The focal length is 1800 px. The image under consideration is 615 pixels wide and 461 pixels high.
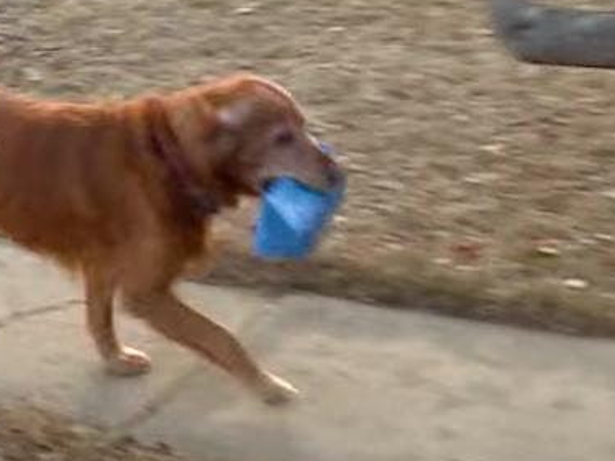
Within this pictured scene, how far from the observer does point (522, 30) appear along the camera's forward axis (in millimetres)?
3506

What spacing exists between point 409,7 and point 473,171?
6.52ft

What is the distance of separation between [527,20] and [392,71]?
4449 mm

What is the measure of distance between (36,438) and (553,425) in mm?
1475

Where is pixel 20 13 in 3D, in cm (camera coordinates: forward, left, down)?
(919, 148, -112)

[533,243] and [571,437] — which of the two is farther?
[533,243]

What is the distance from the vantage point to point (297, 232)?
5.01 metres

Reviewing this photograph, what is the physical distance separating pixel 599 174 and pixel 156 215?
226cm

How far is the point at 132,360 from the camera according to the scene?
217 inches

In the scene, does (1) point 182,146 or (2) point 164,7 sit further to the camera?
(2) point 164,7

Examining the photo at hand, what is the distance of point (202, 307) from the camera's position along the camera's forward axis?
597 centimetres

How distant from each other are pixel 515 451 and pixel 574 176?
201cm

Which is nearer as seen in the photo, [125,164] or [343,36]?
[125,164]

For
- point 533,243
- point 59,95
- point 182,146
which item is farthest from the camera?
point 59,95

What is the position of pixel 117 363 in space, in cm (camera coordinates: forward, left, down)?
(551, 58, 41)

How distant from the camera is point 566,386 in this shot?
535 cm

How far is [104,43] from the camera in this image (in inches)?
339

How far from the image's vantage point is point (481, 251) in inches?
244

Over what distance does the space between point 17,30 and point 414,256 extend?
3473 millimetres

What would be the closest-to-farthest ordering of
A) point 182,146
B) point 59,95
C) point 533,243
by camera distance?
1. point 182,146
2. point 533,243
3. point 59,95

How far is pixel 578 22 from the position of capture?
348cm

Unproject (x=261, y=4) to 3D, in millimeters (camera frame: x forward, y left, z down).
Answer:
(8973, 229, -1130)

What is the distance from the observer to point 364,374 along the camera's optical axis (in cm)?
545
